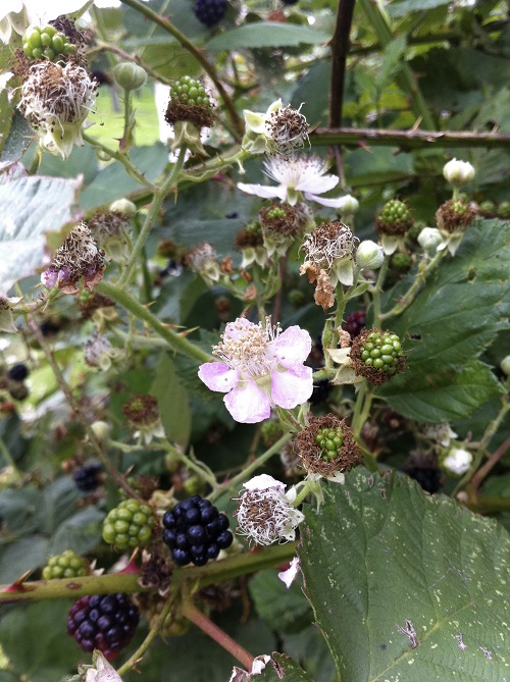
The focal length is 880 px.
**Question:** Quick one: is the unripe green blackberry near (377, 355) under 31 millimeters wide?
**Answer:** Yes.

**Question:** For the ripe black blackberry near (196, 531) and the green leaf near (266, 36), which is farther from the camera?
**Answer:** The more distant is the green leaf.

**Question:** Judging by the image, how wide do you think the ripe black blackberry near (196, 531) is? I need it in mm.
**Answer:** 19 millimeters, roughly.

